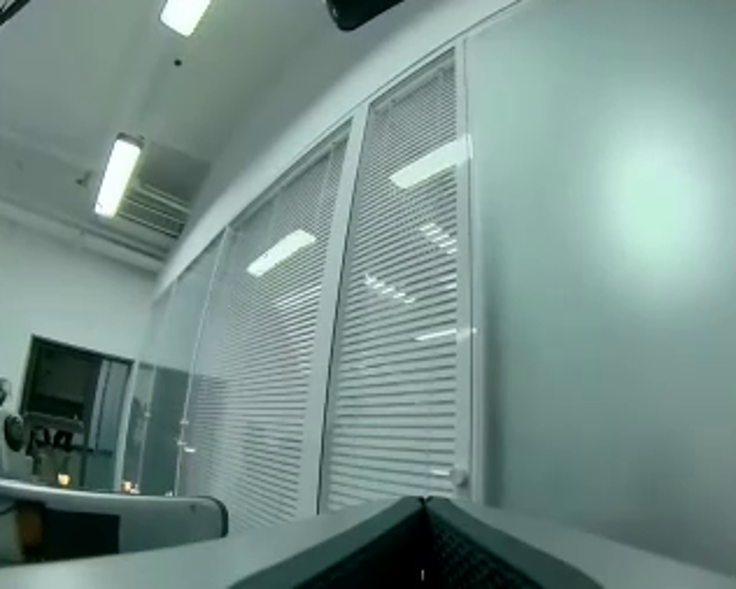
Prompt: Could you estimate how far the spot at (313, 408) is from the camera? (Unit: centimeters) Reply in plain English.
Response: The spot at (313, 408) has a depth from the camera of 84.2 centimeters.

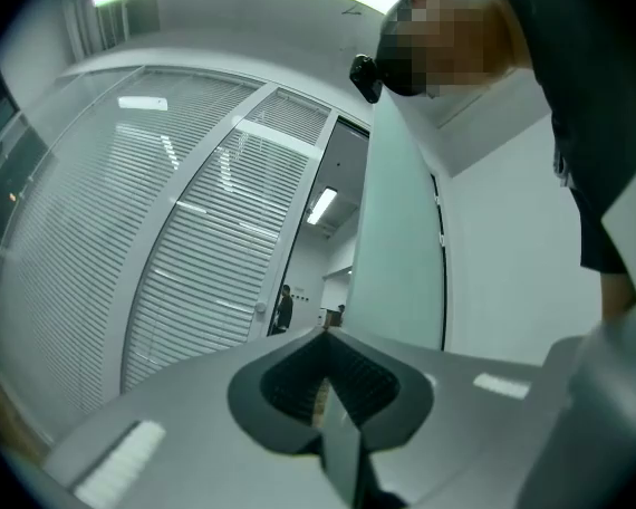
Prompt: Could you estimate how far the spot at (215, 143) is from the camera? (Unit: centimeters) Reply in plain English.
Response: The spot at (215, 143) has a depth from the camera of 53.5 centimeters.

